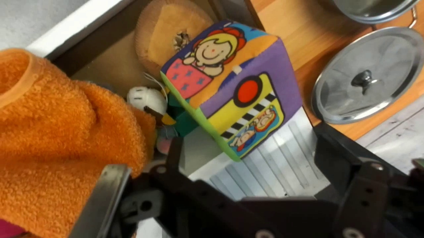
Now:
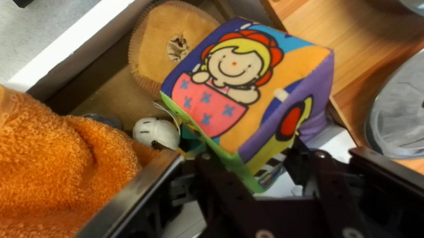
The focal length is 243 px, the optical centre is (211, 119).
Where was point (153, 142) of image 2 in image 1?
[145, 107]
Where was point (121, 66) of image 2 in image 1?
[116, 40]
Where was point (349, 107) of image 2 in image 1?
[302, 83]
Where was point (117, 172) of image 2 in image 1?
[120, 128]
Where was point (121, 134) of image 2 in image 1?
[121, 98]
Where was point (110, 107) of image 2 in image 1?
[105, 75]
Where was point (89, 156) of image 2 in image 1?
[94, 116]
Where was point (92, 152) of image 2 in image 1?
[96, 112]
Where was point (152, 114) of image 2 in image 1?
[143, 83]
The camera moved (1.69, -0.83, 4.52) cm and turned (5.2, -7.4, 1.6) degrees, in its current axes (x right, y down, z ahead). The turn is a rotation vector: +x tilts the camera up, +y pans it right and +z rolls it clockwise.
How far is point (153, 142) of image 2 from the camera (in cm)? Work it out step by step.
Match in image 1: (145, 107)
Lens distortion: small
Without the rotation = (145, 107) rotated by (-5.2, 7.4, -1.6) degrees = (178, 130)
Disparity in x = 178 - 153 = 25 px
Pixels from centre = 178 - 211 = -33 px
Depth = (focal length × move right - pixels from centre × move ahead) / disparity = (243 × 1.69 - (-33) × 4.52) / 25 = (410.67 - (-149.16)) / 25 = 559.83 / 25 = 22.4 cm
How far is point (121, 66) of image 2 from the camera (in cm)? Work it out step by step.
Match in image 1: (116, 40)
Lens distortion: small
Without the rotation = (116, 40) rotated by (-5.2, 7.4, -1.6) degrees = (151, 68)
Disparity in x = 151 - 121 = 30 px
Pixels from centre = 151 - 211 = -60 px
Depth = (focal length × move right - pixels from centre × move ahead) / disparity = (243 × 1.69 - (-60) × 4.52) / 30 = (410.67 - (-271.2)) / 30 = 681.87 / 30 = 22.7 cm
